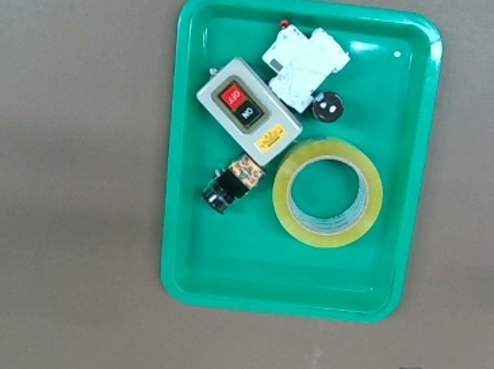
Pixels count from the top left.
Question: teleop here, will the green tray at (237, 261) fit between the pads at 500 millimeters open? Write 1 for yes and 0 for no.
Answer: 1

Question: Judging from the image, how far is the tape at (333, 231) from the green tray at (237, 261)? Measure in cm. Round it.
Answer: Roughly 12 centimeters.

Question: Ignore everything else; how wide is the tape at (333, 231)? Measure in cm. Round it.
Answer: Roughly 11 centimeters.

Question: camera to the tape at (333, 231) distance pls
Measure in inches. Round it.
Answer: Roughly 21 inches.

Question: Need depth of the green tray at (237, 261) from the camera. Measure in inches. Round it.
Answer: Roughly 23 inches.

